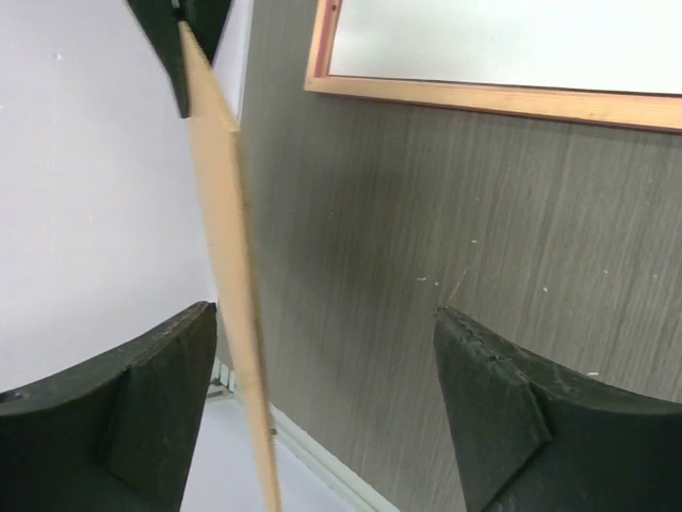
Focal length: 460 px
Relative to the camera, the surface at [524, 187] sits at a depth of 0.372m.
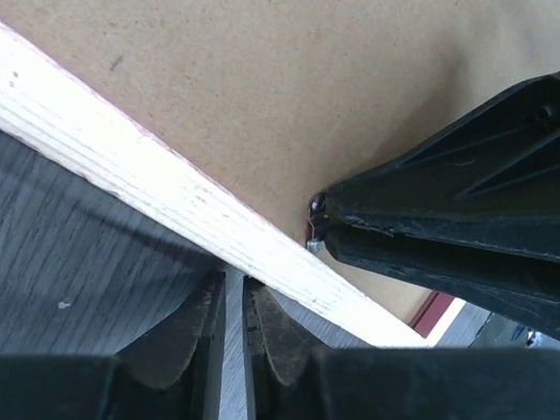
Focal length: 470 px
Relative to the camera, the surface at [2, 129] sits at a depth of 0.085m.
